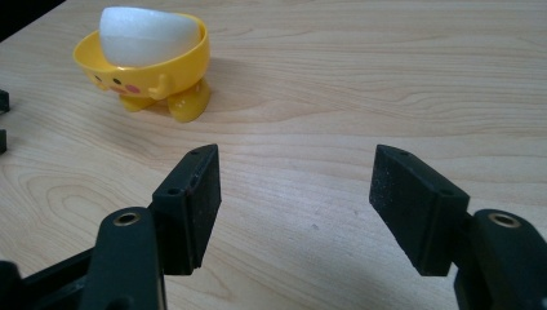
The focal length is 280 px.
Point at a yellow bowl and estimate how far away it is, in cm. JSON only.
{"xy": [149, 84], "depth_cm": 18.8}
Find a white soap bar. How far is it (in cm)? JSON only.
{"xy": [147, 35], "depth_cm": 17.1}
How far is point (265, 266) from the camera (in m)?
0.142
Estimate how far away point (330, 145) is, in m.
0.178
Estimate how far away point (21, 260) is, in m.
0.177
